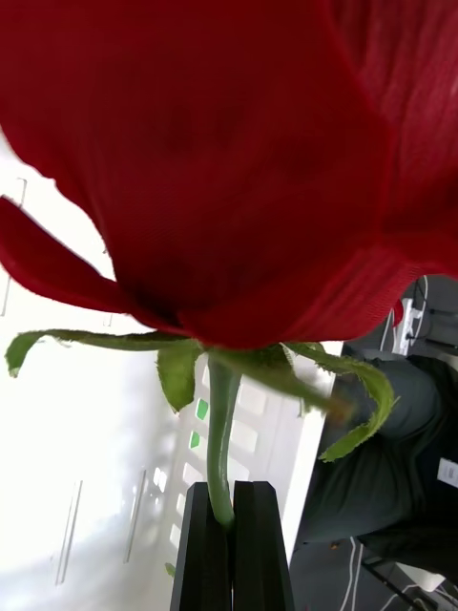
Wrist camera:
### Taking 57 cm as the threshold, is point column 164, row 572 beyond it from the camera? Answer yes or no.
No.

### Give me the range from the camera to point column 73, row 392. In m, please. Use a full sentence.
From the lens, point column 73, row 392 is about 0.230 m away.

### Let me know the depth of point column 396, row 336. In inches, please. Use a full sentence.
Point column 396, row 336 lies at roughly 73.4 in from the camera.

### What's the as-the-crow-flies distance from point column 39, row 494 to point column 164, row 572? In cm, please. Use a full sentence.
As the crow flies, point column 39, row 494 to point column 164, row 572 is 12.5 cm.

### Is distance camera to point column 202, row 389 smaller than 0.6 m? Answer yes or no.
Yes.

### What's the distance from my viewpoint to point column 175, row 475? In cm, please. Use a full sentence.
Along the camera's viewing axis, point column 175, row 475 is 28.3 cm out.

